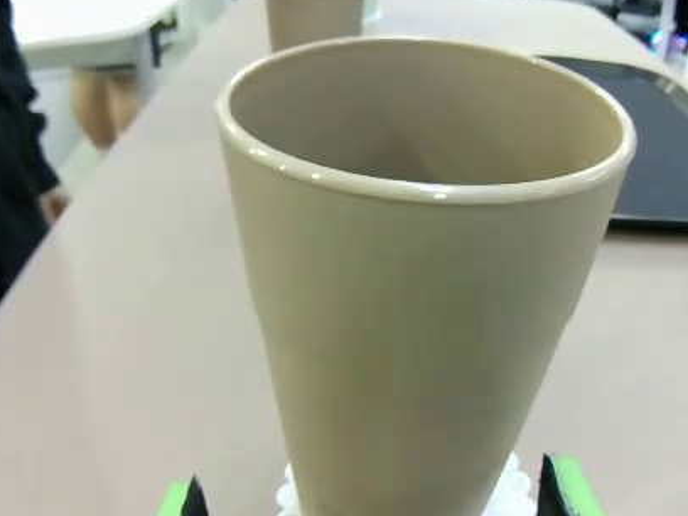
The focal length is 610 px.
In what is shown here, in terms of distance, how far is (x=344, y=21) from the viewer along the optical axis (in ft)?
1.395

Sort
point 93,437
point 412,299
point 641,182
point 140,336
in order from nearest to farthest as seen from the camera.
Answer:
point 412,299
point 93,437
point 140,336
point 641,182

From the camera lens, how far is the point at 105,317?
290 mm

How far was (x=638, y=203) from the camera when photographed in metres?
0.385

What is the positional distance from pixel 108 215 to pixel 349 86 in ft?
0.875

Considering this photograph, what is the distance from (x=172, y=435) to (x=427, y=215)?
18.3 cm

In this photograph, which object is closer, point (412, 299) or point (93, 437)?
point (412, 299)

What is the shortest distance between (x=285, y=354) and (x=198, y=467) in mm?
120

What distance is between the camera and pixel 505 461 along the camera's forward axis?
6.08 inches

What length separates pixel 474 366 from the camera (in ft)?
0.372

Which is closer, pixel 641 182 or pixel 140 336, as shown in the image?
pixel 140 336

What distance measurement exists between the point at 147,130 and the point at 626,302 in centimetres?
37.6

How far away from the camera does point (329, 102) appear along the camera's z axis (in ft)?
0.487

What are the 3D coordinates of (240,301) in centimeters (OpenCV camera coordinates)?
(-5.2, 2.1, 30.4)

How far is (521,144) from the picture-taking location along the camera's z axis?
5.86 inches

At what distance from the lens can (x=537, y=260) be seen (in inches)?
3.93

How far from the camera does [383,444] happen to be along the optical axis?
13.0 centimetres

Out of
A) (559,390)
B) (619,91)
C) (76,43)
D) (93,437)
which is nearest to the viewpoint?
(93,437)

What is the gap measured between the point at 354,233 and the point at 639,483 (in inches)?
7.49

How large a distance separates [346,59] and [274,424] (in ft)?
0.501

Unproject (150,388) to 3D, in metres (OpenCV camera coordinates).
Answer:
(-0.084, 0.057, 0.254)

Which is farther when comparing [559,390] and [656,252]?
[656,252]

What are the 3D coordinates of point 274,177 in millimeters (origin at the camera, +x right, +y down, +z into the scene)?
(-11, -13, 97)
